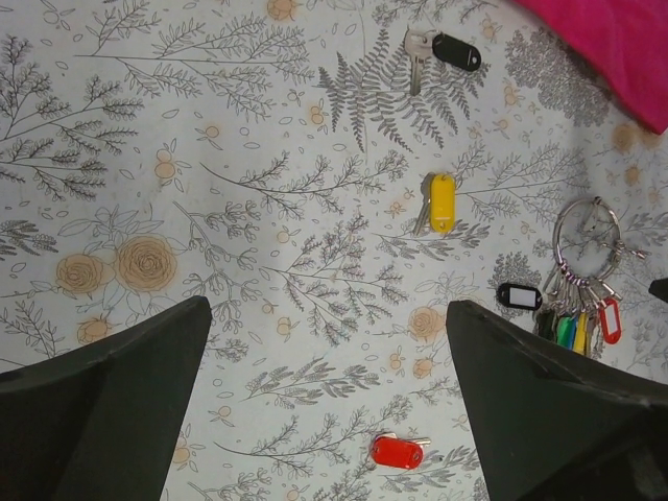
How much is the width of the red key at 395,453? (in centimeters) about 2.3cm
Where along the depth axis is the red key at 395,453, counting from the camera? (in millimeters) about 335mm
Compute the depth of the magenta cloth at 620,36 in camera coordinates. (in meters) about 0.375m
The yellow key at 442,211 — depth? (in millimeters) about 338mm
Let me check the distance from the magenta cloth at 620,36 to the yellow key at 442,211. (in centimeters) about 24.7cm
